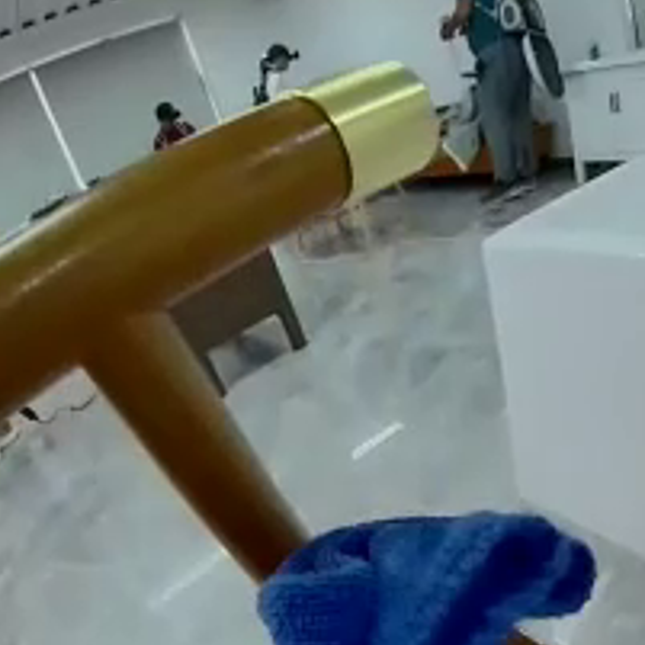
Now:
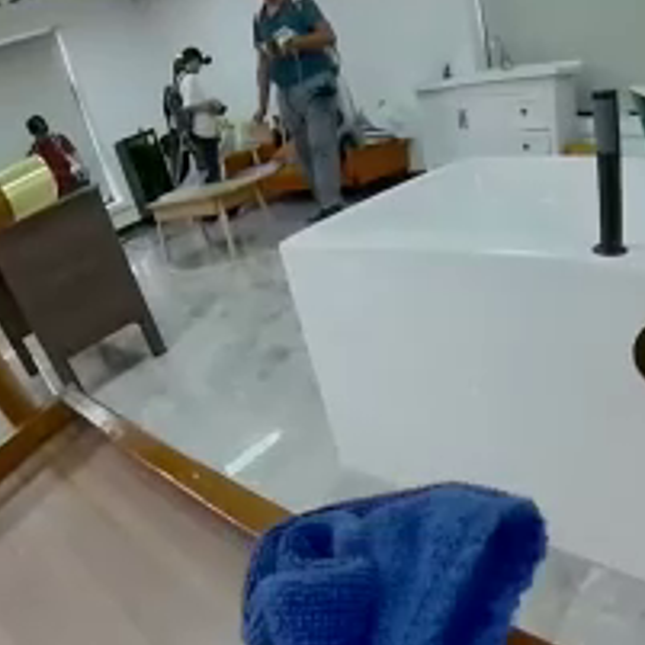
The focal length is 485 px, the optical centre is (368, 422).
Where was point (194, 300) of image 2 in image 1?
[330, 290]
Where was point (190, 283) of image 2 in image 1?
[325, 273]
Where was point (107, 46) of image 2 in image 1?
[232, 33]
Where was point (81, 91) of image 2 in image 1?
[208, 78]
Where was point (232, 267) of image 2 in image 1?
[369, 257]
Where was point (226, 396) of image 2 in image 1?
[374, 399]
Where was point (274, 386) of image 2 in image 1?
[430, 392]
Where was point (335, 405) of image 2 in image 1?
[523, 432]
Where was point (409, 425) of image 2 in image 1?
[618, 465]
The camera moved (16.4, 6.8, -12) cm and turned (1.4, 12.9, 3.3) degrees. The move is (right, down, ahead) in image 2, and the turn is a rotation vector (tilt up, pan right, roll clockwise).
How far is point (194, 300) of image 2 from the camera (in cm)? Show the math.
Match in image 1: (330, 290)
Lens distortion: too large to triangulate
Estimated depth ≈ 251.4 cm
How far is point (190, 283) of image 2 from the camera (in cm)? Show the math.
Match in image 1: (325, 273)
Lens distortion: too large to triangulate
Estimated depth ≈ 274.3 cm
